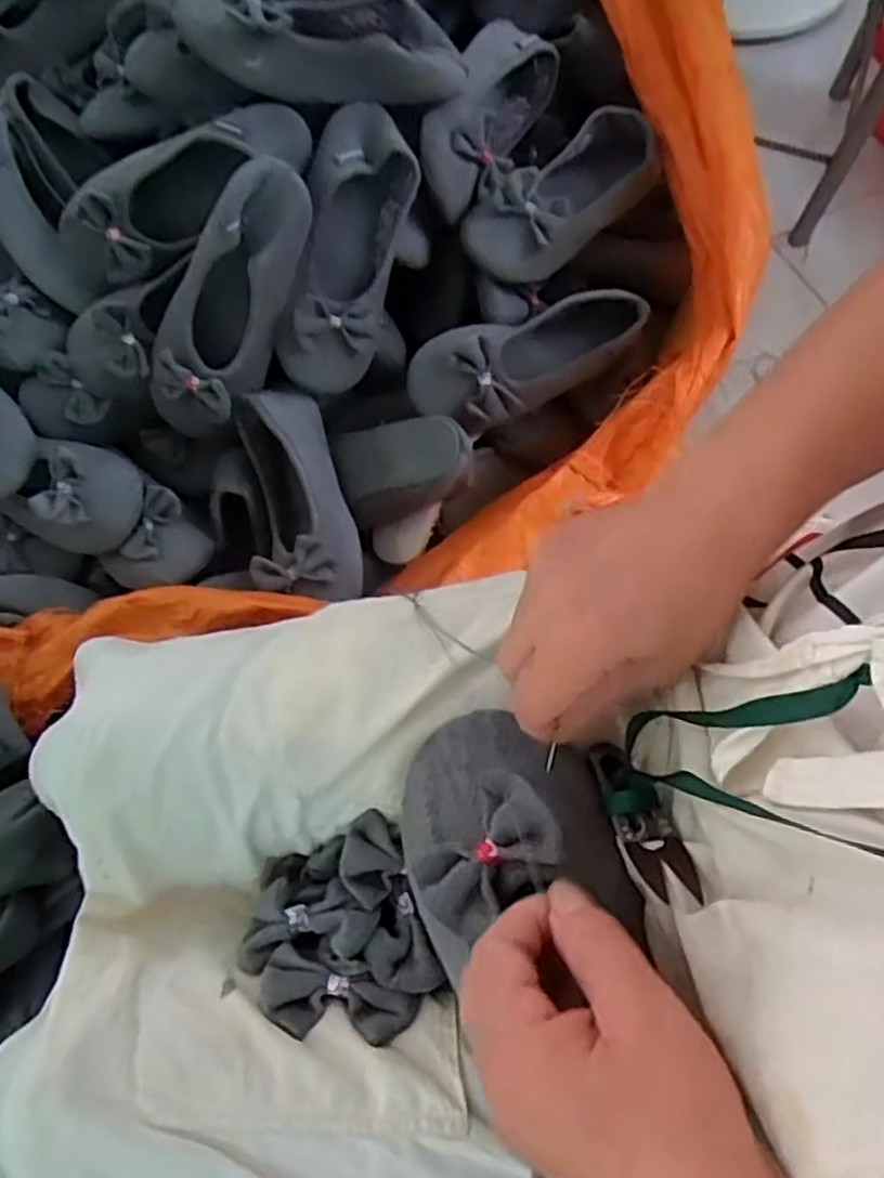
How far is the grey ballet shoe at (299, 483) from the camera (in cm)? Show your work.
Edges: (290, 392), (309, 596)
True span across the view ≈ 18.5 cm
Span in pixels = √((309 - 290)² + (596 - 392)²) = 205 px
Focal length ≈ 760 px
Depth = focal length · true span / span in pixels = 760 · 18.5 / 205 = 68.6 cm
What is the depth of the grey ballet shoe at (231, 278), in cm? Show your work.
Edges: (270, 156), (187, 435)
True span across the view ≈ 25.2 cm
Span in pixels = √((270 - 187)² + (435 - 156)²) = 291 px
Depth = focal length · true span / span in pixels = 760 · 25.2 / 291 = 65.8 cm
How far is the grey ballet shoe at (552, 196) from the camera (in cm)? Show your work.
Edges: (477, 266), (647, 122)
True span across the view ≈ 21.6 cm
Span in pixels = √((647 - 477)² + (266 - 122)²) = 223 px
Depth = focal length · true span / span in pixels = 760 · 21.6 / 223 = 73.6 cm
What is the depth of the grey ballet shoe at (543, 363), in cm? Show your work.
Edges: (412, 405), (647, 303)
True span across the view ≈ 24.1 cm
Span in pixels = √((647 - 412)² + (405 - 303)²) = 256 px
Depth = focal length · true span / span in pixels = 760 · 24.1 / 256 = 71.5 cm
